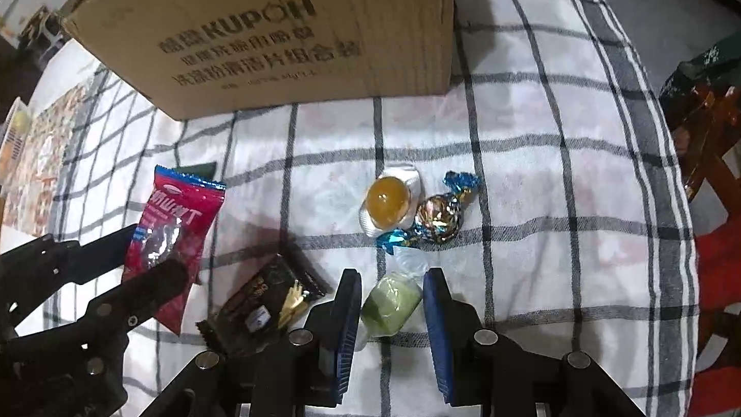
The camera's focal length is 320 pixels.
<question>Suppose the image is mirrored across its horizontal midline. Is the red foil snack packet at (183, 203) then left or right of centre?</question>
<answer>left</answer>
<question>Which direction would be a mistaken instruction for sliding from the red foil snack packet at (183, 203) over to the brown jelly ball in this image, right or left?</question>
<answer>left</answer>
